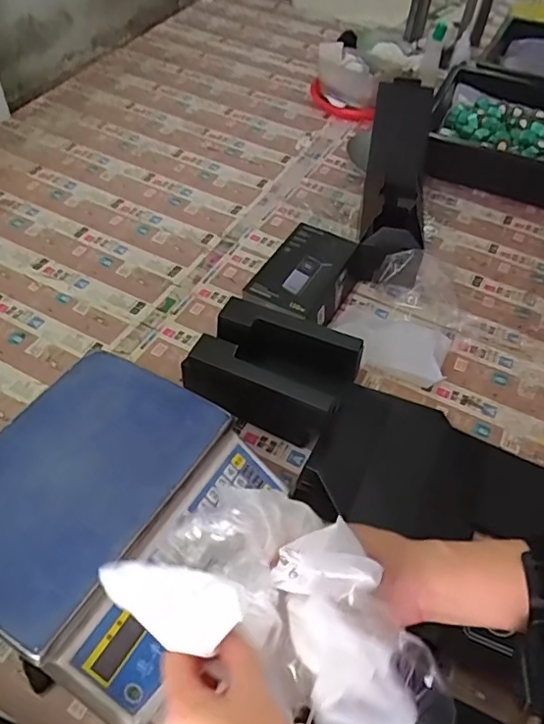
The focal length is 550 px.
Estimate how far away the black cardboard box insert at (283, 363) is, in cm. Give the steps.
Opposite edges: (200, 337), (338, 401)
Real size ≈ 18.9 cm
Apparent size = √((338 - 200)² + (401 - 337)²) = 152 px
Distance from the camera = focal length × real size / apparent size = 550 × 18.9 / 152 = 68.4 cm
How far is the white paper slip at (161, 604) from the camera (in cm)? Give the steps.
Opposite edges: (101, 584), (243, 611)
Real size ≈ 8.5 cm
Apparent size = √((243 - 101)² + (611 - 584)²) = 145 px
Distance from the camera = focal length × real size / apparent size = 550 × 8.5 / 145 = 32.2 cm
